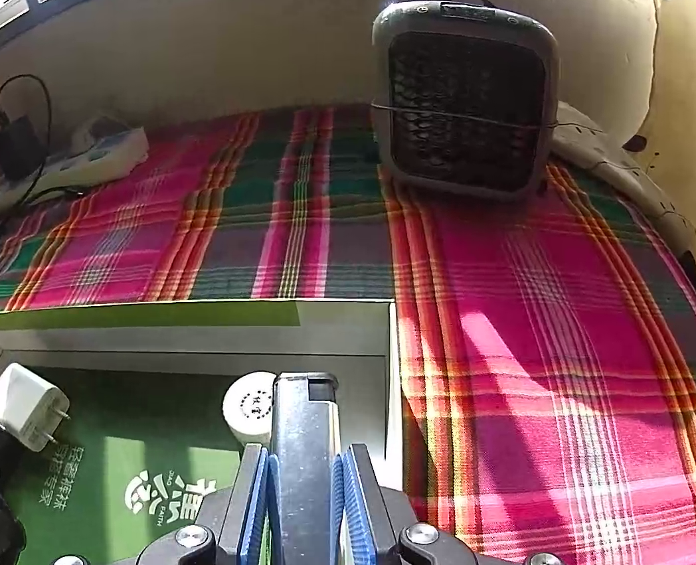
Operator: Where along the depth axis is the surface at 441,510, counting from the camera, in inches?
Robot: About 5.1 in.
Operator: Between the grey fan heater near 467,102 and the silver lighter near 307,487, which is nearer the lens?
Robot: the silver lighter
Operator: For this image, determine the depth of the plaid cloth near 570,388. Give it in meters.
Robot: Its depth is about 0.166 m.
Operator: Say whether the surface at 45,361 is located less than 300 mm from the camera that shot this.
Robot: Yes
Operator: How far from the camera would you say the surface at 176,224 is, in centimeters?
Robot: About 27.1 cm from the camera.
